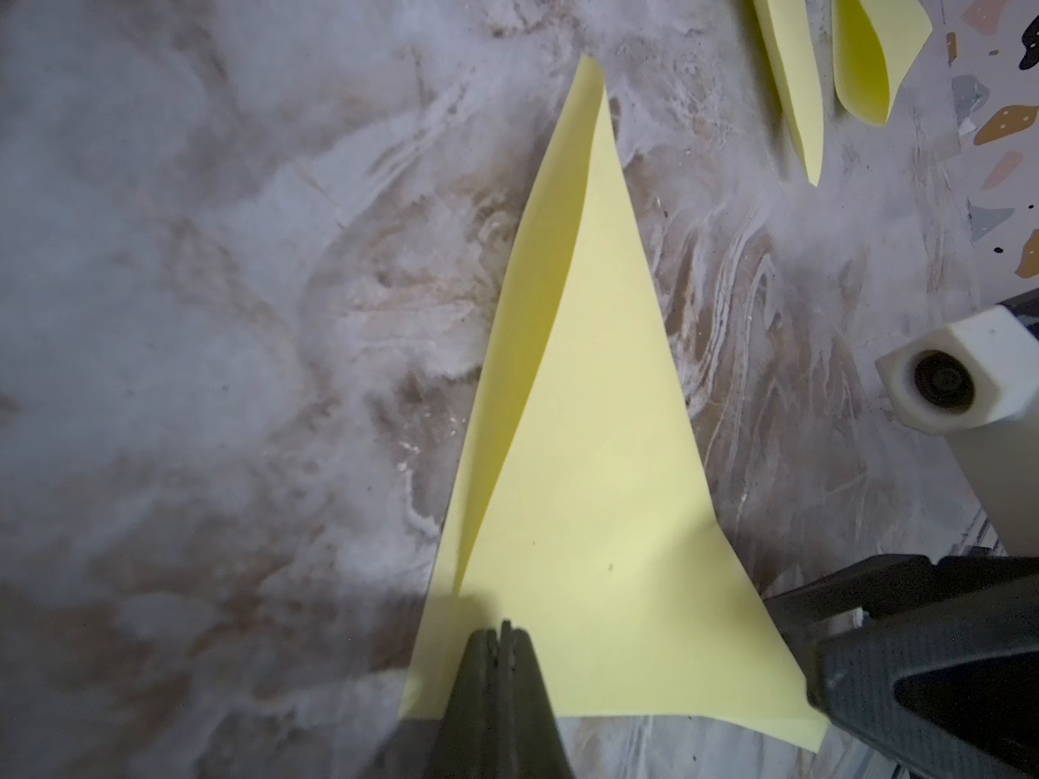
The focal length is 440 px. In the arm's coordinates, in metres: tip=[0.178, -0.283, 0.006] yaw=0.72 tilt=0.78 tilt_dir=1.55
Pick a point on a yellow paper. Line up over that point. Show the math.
Yellow paper: at (881, 30)
Going straight down, the gripper lands at: (496, 643)
Offset right in the image ≈ 0.236 m
Offset up in the image ≈ 0.243 m
Image right, in the arm's axes = (cos(yaw), sin(yaw)) = (cos(0.72), sin(0.72)) = (0.752, 0.659)
Image up, in the arm's axes = (-sin(yaw), cos(yaw)) = (-0.659, 0.752)
Move = offset right × image right + offset up × image up = 0.236 × (0.752, 0.659) + 0.243 × (-0.659, 0.752) = (0.017, 0.338) m
New position = tip + move = (0.178, -0.283) + (0.017, 0.338) = (0.195, 0.055) m
Length of the move = √(0.017² + 0.338²) = 0.338 m
Lined up already (within 0.02 m)? 0.338 ≥ 0.02, so no
